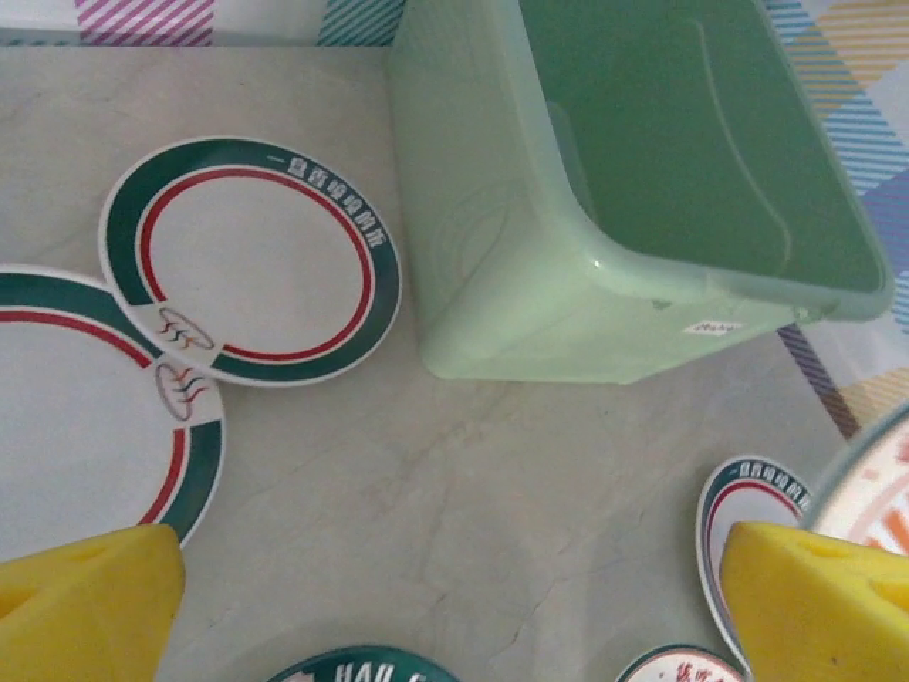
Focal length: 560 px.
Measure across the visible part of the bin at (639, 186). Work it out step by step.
True size ≈ 29.7 cm
Opposite edges: (399, 191), (852, 191)
Apparent size = 852 - 399 = 453 px
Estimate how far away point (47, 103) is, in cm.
34.3
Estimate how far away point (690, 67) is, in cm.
41.0
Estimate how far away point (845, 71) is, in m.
0.551
